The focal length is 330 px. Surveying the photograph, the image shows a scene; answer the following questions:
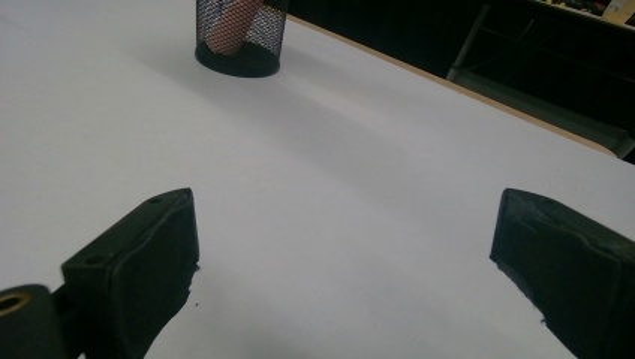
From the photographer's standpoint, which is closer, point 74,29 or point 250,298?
point 250,298

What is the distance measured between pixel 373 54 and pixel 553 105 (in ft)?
4.604

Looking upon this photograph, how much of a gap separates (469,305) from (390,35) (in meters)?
2.032

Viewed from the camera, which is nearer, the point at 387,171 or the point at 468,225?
the point at 468,225

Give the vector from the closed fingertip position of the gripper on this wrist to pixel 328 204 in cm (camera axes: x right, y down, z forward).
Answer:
(-0.2, 0.8, 7.8)

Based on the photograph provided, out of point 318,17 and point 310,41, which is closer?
point 310,41

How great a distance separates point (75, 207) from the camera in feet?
0.497

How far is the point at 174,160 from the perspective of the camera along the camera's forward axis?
191 millimetres

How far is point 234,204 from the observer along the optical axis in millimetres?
174

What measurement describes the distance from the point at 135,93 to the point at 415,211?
8.47 inches

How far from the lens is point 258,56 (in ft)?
0.972

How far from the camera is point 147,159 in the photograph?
0.187 metres

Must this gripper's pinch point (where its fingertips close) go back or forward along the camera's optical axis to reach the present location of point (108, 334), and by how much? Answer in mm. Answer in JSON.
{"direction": "back", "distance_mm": 54}

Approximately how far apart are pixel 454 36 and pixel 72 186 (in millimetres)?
1957

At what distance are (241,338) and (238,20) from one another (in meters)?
0.249

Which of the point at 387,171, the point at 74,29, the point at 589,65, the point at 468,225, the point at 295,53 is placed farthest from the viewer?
the point at 589,65

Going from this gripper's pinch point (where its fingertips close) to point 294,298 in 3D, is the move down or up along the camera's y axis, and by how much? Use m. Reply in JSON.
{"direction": "down", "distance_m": 0.045}

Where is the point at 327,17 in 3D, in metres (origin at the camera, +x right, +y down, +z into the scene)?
(0.047, -0.733, 1.464)

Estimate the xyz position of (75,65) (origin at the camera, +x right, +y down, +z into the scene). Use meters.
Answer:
(-0.189, -0.090, 0.253)

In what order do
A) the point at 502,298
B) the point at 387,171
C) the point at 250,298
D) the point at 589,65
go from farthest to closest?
the point at 589,65
the point at 387,171
the point at 502,298
the point at 250,298

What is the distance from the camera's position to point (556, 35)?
141.1 centimetres

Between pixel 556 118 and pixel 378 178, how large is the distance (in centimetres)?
162.3

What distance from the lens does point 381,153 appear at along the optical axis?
0.247 meters

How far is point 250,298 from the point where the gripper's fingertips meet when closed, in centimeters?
6.1

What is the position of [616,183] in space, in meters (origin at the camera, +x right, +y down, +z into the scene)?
(0.285, 0.004, 0.308)

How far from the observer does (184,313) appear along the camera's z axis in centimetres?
12.4

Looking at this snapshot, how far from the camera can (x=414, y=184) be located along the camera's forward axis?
0.225 metres
